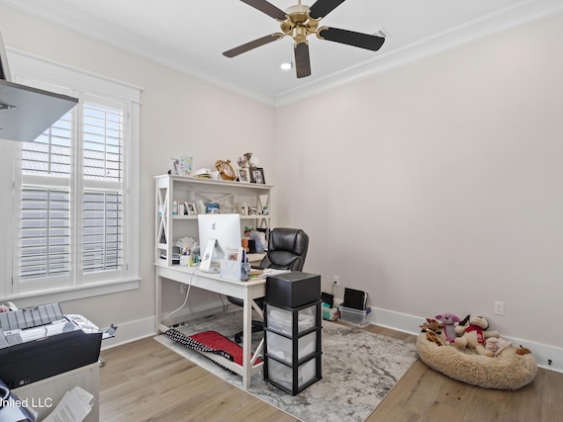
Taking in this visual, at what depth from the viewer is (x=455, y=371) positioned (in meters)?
2.39

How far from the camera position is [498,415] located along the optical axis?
6.59 feet

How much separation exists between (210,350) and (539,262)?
2.76 meters

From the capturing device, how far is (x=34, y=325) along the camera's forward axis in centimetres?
157

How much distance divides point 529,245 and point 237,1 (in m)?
3.08

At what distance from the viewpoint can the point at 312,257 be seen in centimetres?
423

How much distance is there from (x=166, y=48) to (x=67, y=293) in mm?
2498

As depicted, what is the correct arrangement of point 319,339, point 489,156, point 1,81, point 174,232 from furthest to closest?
point 174,232
point 489,156
point 319,339
point 1,81

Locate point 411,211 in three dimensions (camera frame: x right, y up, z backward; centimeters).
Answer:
(133, -1, -337)

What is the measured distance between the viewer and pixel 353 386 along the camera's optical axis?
91.3 inches

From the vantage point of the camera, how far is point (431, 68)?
3.26 metres

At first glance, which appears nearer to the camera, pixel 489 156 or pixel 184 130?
pixel 489 156

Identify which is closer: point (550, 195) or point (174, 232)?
point (550, 195)

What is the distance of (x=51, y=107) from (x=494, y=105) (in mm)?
3226

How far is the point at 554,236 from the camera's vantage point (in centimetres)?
259

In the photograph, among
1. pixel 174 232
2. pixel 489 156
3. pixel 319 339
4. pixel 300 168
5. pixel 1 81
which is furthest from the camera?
pixel 300 168

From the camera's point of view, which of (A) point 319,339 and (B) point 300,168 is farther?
(B) point 300,168

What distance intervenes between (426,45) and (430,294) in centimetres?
245

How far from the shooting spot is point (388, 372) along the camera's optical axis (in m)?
2.53

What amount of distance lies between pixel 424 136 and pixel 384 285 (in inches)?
63.3

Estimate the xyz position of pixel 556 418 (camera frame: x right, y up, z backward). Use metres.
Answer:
(1.66, -1.25, -1.98)

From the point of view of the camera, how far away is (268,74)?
397 cm

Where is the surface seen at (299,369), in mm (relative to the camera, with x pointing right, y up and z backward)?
(122, -1078, -2234)
